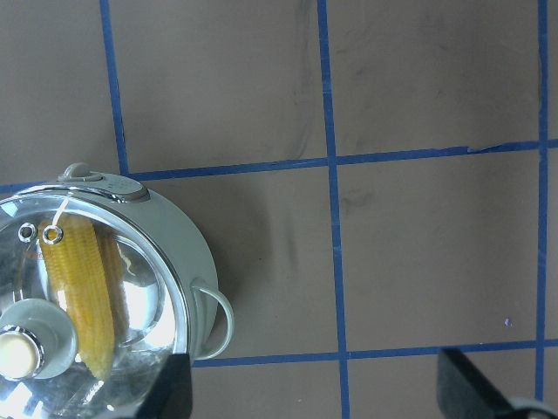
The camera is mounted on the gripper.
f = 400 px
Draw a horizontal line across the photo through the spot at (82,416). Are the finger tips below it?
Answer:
no
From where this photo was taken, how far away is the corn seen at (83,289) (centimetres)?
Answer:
39.9 cm
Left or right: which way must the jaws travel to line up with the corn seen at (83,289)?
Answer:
left
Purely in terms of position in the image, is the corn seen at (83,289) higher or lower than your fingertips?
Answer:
higher
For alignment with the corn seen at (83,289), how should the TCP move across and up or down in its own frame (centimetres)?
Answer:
left 20.9 cm, then down 4.3 cm
